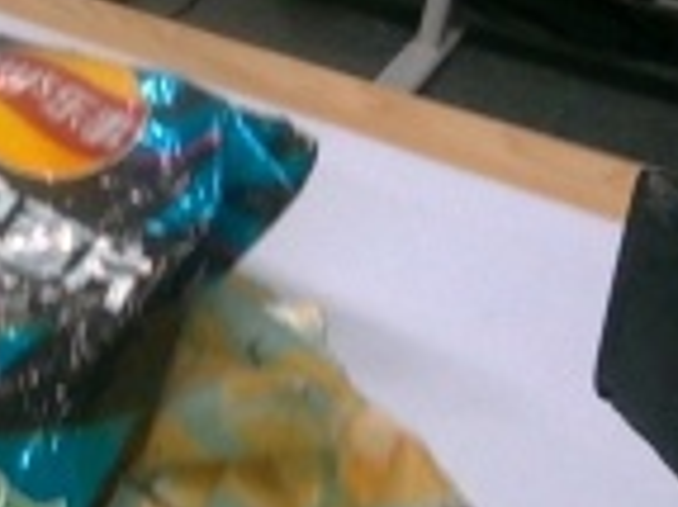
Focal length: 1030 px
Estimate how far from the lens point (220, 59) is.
I'd estimate 57.8 cm.
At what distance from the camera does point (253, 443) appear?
Point (253, 443) sits about 29.2 cm away.
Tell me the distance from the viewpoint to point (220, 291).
Roughly 31.8 cm.
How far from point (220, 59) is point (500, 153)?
They're about 15.8 cm apart.
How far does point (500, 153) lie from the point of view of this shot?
About 54.5 cm.
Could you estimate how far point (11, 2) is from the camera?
Close to 59.0 cm.
